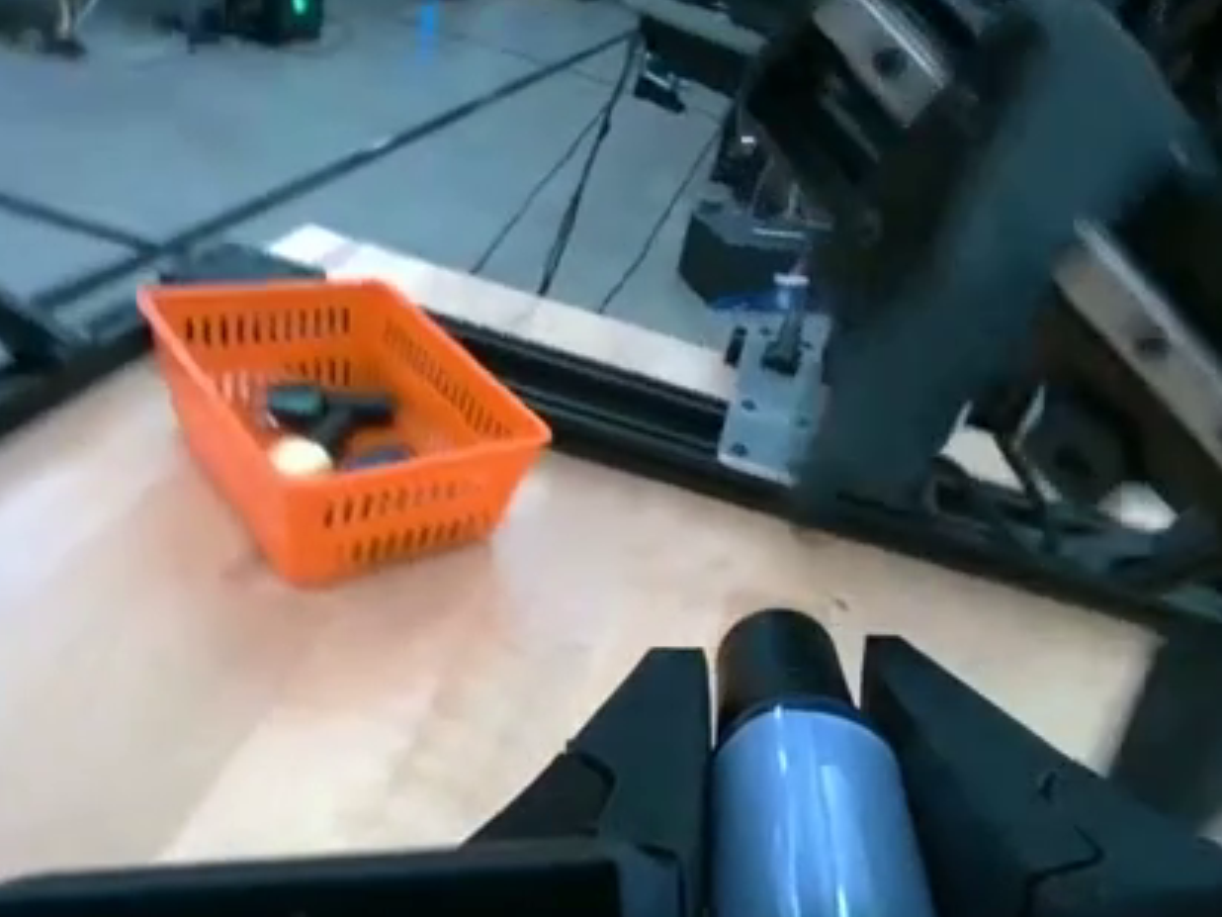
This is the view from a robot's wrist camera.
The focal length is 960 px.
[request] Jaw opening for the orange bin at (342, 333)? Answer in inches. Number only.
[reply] 4.7
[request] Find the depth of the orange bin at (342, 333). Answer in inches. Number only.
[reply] 18.0
